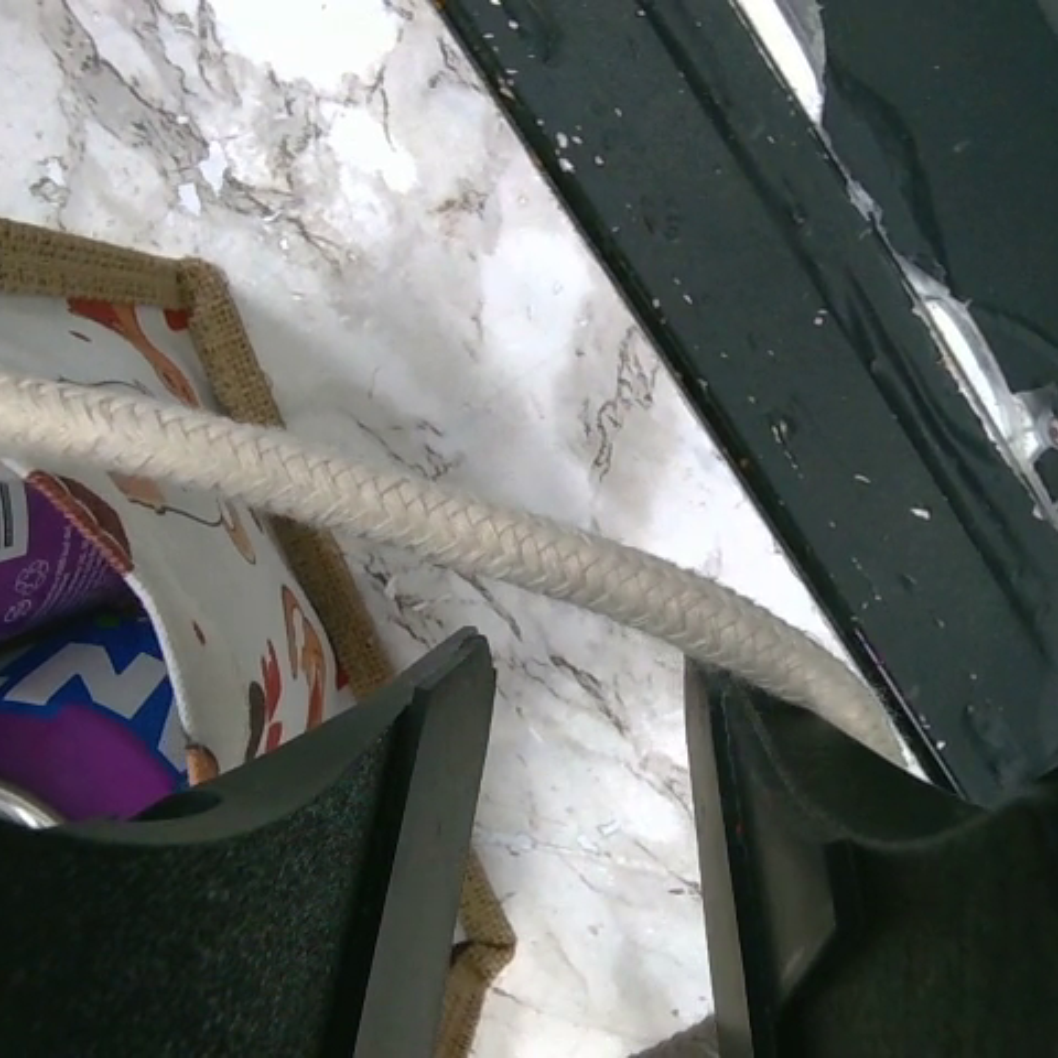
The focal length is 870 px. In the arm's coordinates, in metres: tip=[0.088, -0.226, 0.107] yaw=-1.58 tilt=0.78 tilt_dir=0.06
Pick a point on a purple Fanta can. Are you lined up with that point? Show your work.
Purple Fanta can: at (65, 721)
Going straight down, the gripper lands at: (623, 575)
Error right in the image ≈ -0.089 m
Error up in the image ≈ -0.012 m
Image right, in the arm's axes = (cos(yaw), sin(yaw)) = (cos(-1.58), sin(-1.58)) = (-0.009, -1.000)
Image up, in the arm's axes = (-sin(yaw), cos(yaw)) = (1.000, -0.009)
Move = error right * image right + error up * image up = -0.089 * (-0.009, -1.000) + (-0.012) * (1.000, -0.009) = (-0.011, 0.089) m
Target = tip + move = (0.088, -0.226) + (-0.011, 0.089) = (0.077, -0.137) m
Length of the move = sqrt((-0.011)^2 + 0.089^2) = 0.090 m
Lined up (within 0.02 m)? 0.090 >= 0.02, so no
